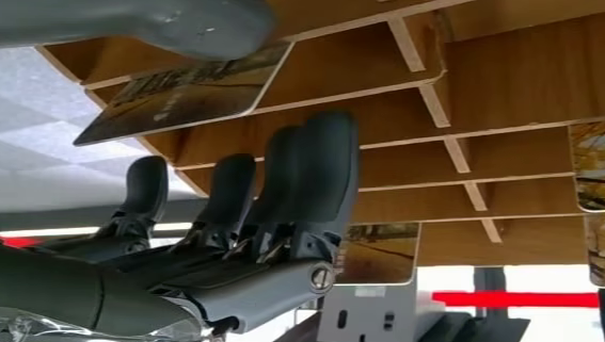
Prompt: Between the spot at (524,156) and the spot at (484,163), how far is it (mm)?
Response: 14 mm.

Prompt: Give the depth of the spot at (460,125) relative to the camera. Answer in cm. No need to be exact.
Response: 17 cm.

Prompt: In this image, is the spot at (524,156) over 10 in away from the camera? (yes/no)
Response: No.

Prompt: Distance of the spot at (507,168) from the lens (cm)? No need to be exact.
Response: 19 cm.

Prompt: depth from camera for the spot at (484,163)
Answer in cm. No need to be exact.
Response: 19 cm.

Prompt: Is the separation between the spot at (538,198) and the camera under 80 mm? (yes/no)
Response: No.

